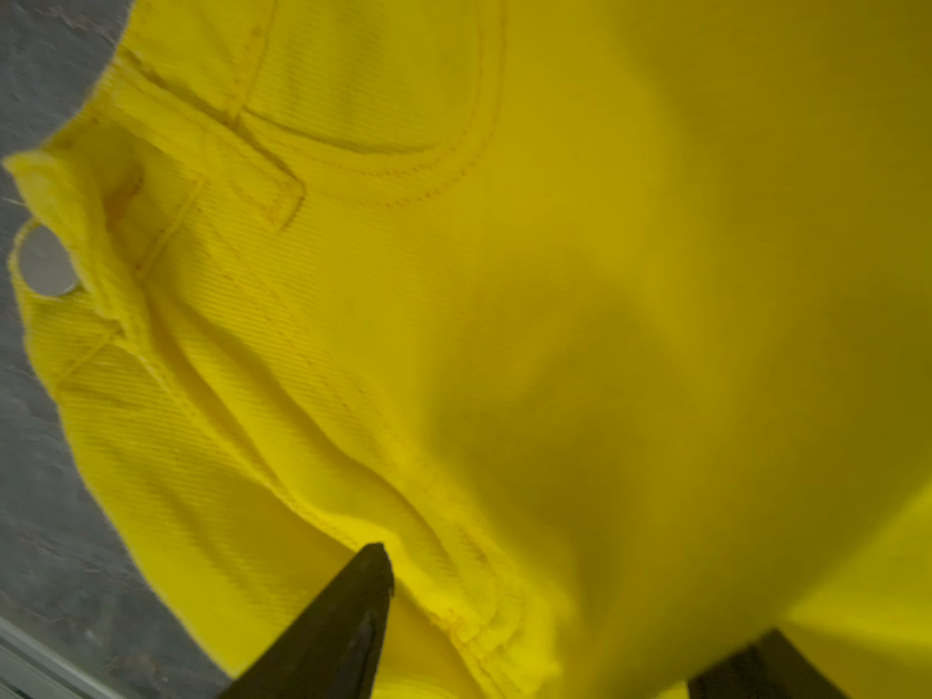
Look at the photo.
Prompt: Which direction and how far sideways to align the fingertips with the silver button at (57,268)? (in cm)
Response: 13.2 to the left

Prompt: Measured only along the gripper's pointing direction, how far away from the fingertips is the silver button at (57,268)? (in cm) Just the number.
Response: 4.7

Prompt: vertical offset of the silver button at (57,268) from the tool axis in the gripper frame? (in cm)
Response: 5.6 up

